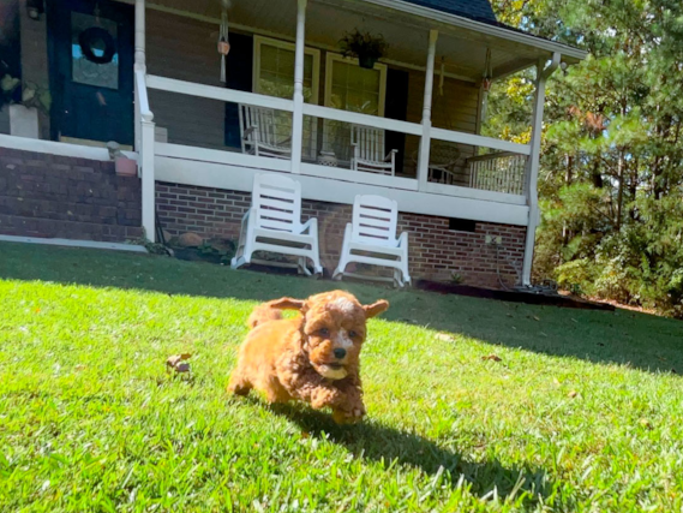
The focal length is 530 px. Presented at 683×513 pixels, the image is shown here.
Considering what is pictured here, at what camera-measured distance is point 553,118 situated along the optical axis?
15.5 metres

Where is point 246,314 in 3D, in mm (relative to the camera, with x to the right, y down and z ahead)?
(-726, 441, 3902)

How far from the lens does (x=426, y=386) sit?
2706 mm

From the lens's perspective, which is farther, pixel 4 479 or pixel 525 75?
pixel 525 75

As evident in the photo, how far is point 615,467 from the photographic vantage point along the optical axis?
192 centimetres

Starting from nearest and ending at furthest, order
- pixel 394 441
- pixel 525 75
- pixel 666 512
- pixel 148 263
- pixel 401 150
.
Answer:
pixel 666 512
pixel 394 441
pixel 148 263
pixel 401 150
pixel 525 75

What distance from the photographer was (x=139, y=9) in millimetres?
7366

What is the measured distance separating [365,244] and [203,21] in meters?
5.57

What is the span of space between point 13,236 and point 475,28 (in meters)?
7.77

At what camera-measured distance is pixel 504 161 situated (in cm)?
1101

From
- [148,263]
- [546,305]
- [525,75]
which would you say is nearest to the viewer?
[148,263]

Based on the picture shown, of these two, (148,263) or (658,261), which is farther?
(658,261)

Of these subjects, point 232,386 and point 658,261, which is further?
point 658,261

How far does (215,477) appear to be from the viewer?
1513 millimetres

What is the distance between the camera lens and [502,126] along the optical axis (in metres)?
17.0

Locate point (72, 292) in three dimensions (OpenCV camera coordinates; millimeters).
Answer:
(-2000, 272, 3758)

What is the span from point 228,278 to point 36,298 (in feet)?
7.57

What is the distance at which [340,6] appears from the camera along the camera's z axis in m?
8.64

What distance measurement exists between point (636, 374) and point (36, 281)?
451 centimetres

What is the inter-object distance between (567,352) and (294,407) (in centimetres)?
292

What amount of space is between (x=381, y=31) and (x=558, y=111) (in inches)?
287

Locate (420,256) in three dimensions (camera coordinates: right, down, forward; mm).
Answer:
(1352, 23, 9351)

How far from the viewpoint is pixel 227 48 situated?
29.2 feet
